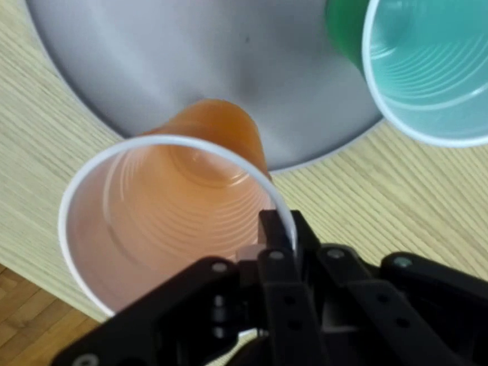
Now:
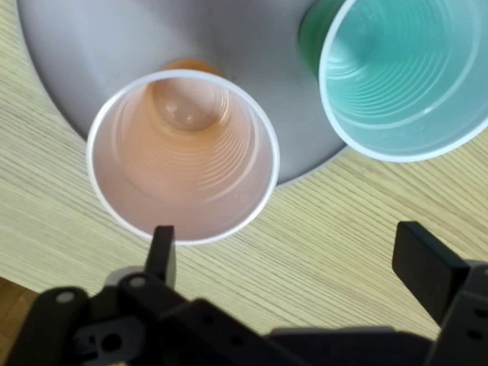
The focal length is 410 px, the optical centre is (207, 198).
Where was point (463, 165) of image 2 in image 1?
[475, 178]
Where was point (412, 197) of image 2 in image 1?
[415, 206]
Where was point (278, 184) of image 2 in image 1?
[277, 168]
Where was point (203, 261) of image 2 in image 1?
hidden
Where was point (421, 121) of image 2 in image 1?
[462, 104]
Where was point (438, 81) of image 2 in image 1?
[484, 64]
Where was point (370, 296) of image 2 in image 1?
hidden
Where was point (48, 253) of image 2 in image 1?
[7, 212]
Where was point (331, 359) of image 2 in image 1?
on the gripper
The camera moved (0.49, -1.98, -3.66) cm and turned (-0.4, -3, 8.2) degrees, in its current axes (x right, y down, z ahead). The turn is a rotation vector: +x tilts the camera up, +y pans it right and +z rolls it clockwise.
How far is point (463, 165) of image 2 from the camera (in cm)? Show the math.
In image 1: (475, 178)
Lens distortion: small
With the camera's turn undone = (475, 178) rotated by (0.4, 3, -8.2) degrees = (501, 133)
Parallax in x = 501 - 463 = 38 px
Pixels from centre = 501 - 207 = 294 px
Depth = (focal length · move right - pixels from centre · move ahead) / parallax = (410 · 0.49 - 294 · (-3.66)) / 38 = (200.9 - (-1076.04)) / 38 = 1276.94 / 38 = 33.6 cm
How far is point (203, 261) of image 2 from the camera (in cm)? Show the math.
In image 1: hidden, so can't triangulate
Depth ≈ 37.5 cm
